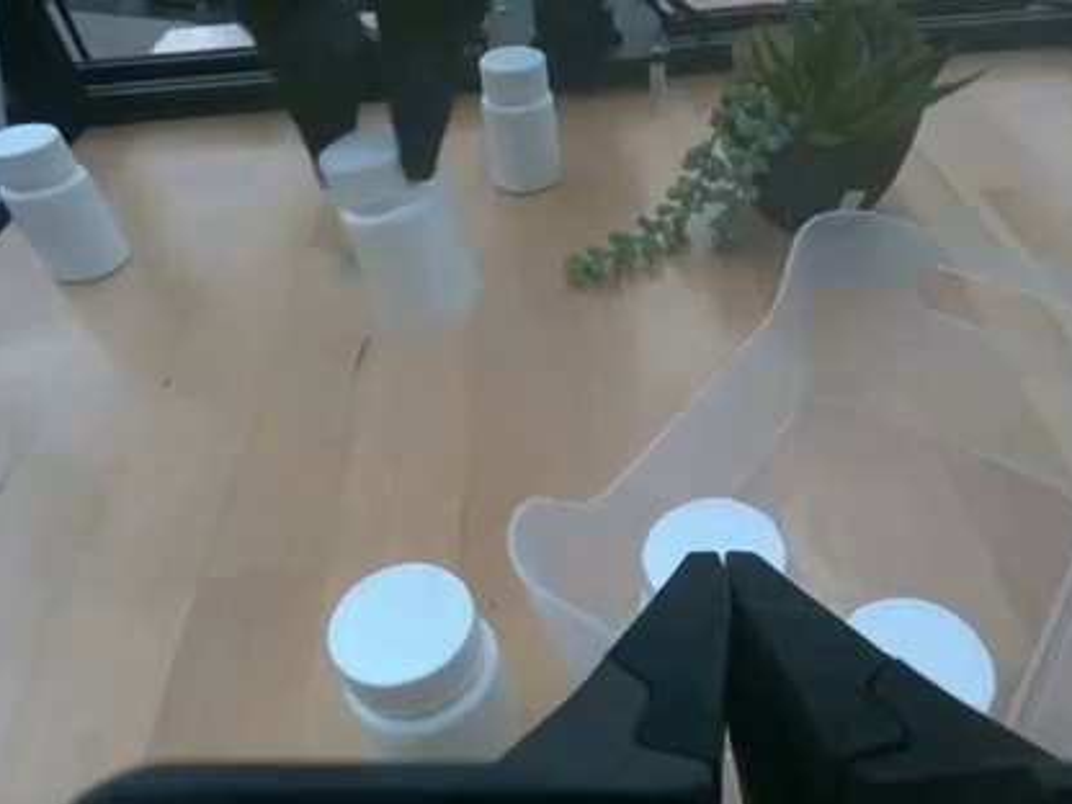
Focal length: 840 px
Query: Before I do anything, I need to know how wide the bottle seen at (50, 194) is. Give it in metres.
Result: 0.042 m.
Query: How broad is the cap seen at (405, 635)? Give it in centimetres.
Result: 3.5 cm.
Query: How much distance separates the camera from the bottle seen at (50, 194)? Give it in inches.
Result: 16.1 in.
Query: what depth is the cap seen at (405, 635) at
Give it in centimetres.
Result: 20.3 cm.
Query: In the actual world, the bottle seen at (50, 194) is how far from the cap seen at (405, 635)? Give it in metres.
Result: 0.358 m.
